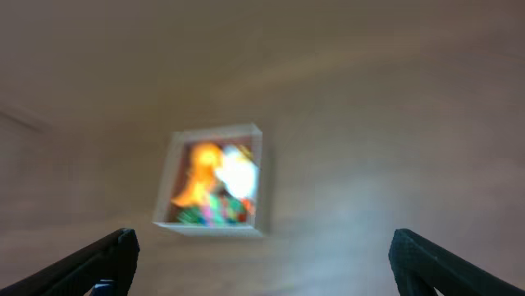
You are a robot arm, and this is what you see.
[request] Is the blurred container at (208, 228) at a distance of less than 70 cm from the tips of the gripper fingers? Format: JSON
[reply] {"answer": true}
